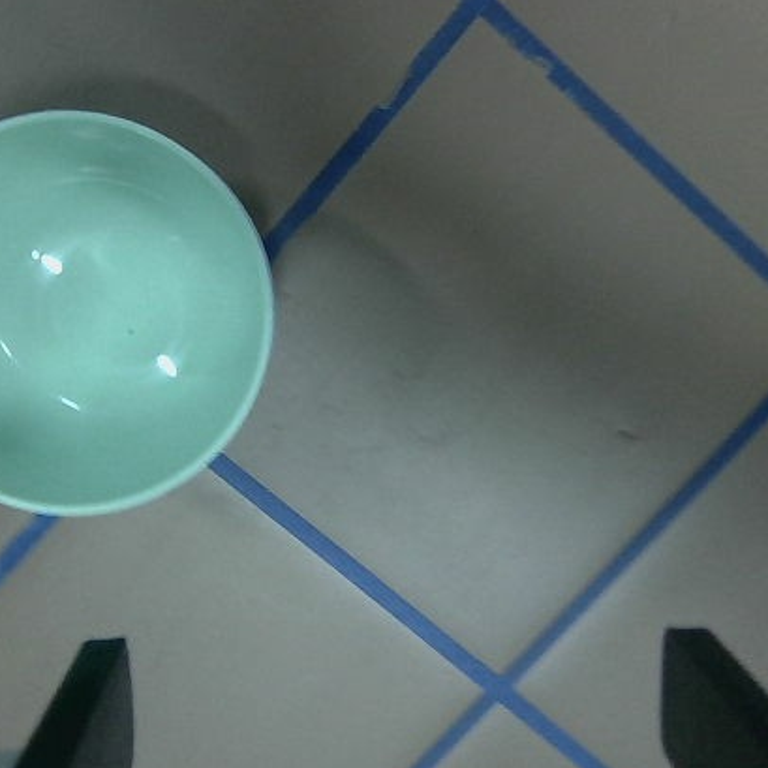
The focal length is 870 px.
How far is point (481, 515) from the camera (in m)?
0.43
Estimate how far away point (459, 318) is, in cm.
41.7
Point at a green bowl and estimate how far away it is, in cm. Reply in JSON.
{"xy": [68, 290], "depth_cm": 39.4}
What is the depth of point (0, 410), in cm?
36.5
